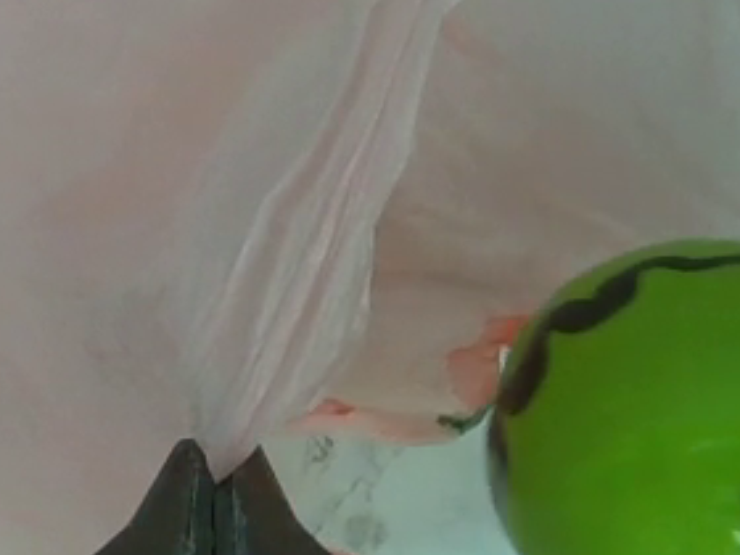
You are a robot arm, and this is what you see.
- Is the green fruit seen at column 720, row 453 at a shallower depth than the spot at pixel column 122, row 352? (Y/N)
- Y
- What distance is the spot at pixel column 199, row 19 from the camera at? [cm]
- Around 27.3 centimeters
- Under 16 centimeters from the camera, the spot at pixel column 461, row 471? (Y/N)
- N
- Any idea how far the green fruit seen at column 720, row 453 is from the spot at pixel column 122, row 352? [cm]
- Around 14.8 centimeters
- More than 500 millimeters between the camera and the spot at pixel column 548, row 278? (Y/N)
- N
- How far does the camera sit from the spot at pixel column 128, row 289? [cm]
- Around 26.5 centimeters
